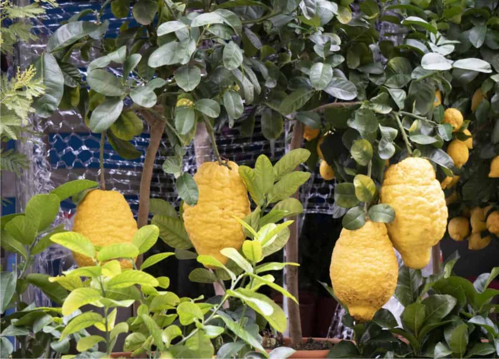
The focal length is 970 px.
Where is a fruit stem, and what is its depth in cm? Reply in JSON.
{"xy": [102, 161], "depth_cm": 157.9}
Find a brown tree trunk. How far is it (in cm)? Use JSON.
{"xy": [293, 256], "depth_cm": 194.6}
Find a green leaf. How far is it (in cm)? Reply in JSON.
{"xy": [50, 84], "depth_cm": 146.4}
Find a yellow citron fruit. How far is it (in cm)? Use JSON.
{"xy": [414, 209], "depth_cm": 153.4}
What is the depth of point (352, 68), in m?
1.733
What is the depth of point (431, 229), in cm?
153.6
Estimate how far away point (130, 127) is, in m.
1.608
